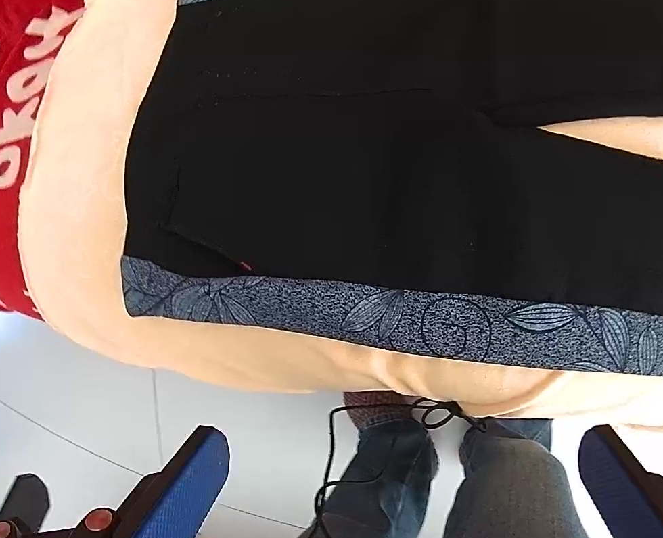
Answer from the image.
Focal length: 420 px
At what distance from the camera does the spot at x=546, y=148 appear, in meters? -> about 0.216 meters
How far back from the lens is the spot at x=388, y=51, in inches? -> about 10.1 inches
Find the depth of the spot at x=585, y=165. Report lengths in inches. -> about 8.2 inches
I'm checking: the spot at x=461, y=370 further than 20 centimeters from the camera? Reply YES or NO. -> YES
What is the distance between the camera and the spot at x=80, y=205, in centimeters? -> about 34.6 centimeters
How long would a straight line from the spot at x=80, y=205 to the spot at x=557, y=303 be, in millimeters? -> about 406 millimeters
